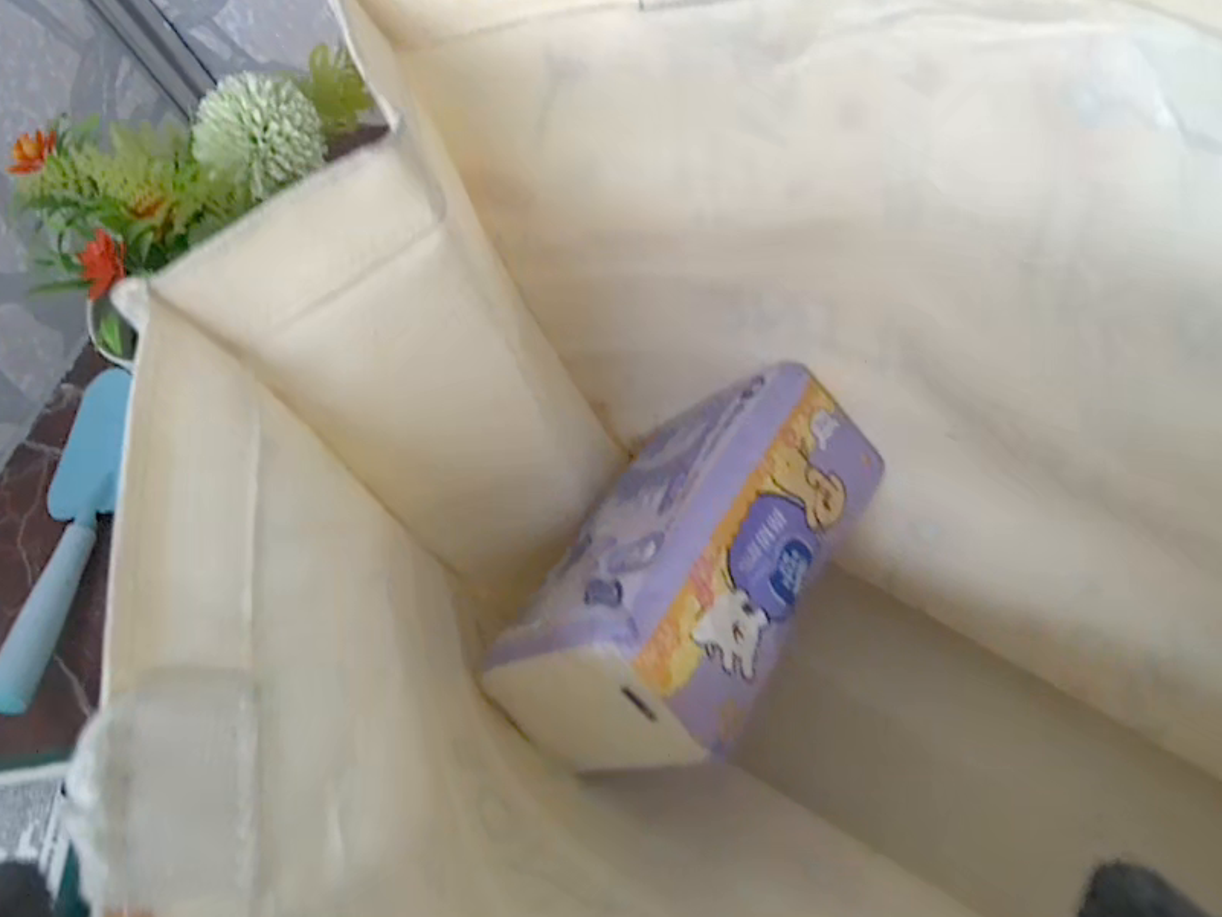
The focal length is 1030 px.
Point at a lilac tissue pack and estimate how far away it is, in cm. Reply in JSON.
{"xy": [626, 673], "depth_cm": 31.4}
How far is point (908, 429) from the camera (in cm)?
37.3
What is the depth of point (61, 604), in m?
0.577
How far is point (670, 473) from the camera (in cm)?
38.6
